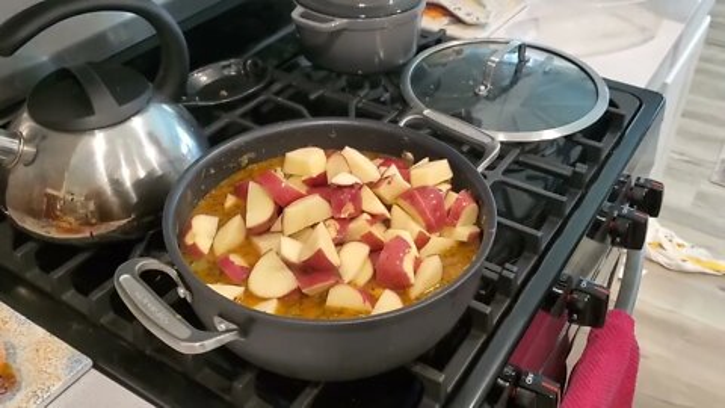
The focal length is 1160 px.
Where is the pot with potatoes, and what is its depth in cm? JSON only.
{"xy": [320, 248], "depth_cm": 106.4}
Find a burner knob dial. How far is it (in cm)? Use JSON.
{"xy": [588, 304], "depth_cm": 123.0}
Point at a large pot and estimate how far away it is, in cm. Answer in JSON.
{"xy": [299, 333], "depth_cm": 98.8}
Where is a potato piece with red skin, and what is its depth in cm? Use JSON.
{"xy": [396, 265], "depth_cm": 106.3}
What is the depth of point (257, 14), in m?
1.67
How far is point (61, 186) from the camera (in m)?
1.16
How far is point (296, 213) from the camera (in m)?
1.11
